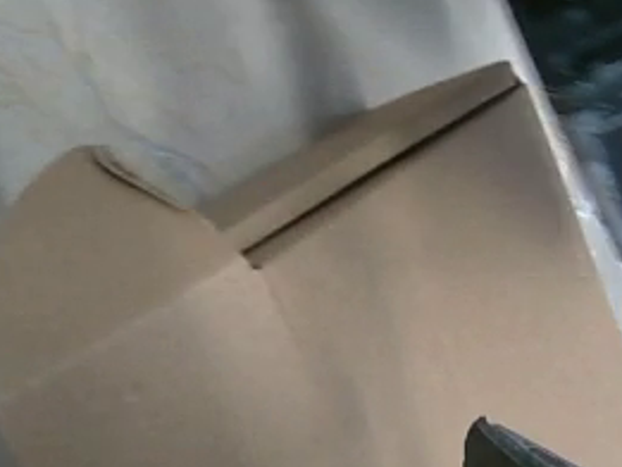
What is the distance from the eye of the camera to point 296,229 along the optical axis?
6.77 inches

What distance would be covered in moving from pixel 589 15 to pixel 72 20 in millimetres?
126

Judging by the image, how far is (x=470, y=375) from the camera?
19.2 centimetres

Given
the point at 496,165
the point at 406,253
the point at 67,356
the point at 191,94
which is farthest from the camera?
the point at 191,94

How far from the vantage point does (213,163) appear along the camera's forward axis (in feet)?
0.759

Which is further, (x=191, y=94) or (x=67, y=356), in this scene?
(x=191, y=94)

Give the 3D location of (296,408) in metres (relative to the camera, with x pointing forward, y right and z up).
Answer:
(0.162, -0.003, -0.030)

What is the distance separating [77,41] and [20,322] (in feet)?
0.298

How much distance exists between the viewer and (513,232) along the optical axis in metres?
0.206

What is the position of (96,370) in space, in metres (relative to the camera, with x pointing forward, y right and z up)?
(0.142, -0.033, -0.021)

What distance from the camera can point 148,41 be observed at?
0.735 ft

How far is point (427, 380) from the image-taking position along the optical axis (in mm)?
184

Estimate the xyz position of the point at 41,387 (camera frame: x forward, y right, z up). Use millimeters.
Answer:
(138, -41, -23)

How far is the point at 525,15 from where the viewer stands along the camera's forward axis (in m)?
0.133

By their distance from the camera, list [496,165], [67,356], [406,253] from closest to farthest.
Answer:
[67,356]
[406,253]
[496,165]

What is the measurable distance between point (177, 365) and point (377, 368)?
0.043 meters

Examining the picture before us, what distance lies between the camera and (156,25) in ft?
0.739

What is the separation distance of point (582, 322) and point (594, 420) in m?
0.022

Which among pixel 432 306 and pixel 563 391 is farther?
pixel 563 391

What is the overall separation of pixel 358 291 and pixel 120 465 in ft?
0.183

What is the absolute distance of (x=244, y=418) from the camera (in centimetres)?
15.5

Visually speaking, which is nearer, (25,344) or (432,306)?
(25,344)

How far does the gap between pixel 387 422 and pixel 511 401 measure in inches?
1.43
